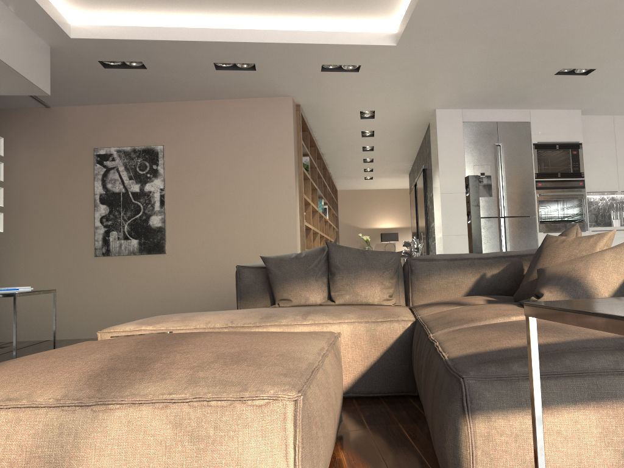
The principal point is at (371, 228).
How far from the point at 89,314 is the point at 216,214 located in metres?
1.69

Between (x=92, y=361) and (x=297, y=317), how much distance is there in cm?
132

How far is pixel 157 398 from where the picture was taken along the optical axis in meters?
1.14

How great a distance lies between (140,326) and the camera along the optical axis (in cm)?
262

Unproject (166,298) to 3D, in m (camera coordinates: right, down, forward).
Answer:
(-2.17, 0.74, 5.67)

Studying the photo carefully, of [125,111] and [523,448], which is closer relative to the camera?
[523,448]

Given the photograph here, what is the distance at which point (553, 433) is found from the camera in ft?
3.92

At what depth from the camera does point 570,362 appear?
125cm

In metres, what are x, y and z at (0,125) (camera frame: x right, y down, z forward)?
(-4.01, -1.12, 5.81)

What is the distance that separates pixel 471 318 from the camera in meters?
2.03

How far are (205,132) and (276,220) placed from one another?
123cm

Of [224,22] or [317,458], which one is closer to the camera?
[317,458]

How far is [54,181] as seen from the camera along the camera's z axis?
5.76 metres

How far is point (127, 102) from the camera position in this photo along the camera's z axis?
578cm

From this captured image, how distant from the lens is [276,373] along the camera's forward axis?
4.20 feet

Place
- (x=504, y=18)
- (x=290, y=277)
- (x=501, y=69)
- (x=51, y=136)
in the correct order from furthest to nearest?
(x=51, y=136)
(x=501, y=69)
(x=504, y=18)
(x=290, y=277)

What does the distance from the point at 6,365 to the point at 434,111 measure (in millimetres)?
5755

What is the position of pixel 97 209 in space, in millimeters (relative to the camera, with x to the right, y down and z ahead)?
(-2916, -206, 5709)

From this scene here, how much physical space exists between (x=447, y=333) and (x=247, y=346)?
688mm

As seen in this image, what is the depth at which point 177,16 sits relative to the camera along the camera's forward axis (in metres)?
4.27

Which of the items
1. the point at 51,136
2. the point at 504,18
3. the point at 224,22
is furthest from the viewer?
the point at 51,136

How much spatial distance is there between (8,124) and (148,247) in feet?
6.78

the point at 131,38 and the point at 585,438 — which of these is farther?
the point at 131,38
